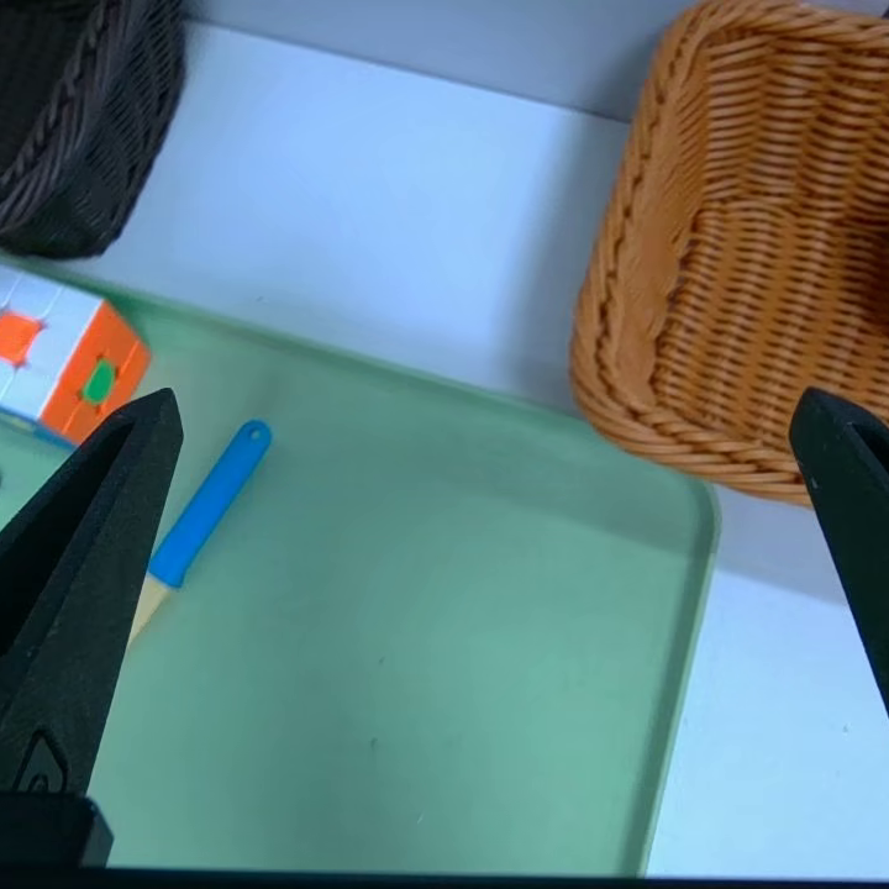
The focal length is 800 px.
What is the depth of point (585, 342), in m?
0.273
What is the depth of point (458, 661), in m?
0.325
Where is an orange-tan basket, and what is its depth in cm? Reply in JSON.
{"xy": [816, 109], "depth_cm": 33.1}
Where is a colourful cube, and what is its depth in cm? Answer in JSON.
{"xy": [42, 356], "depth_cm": 31.1}
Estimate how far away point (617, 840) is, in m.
0.302
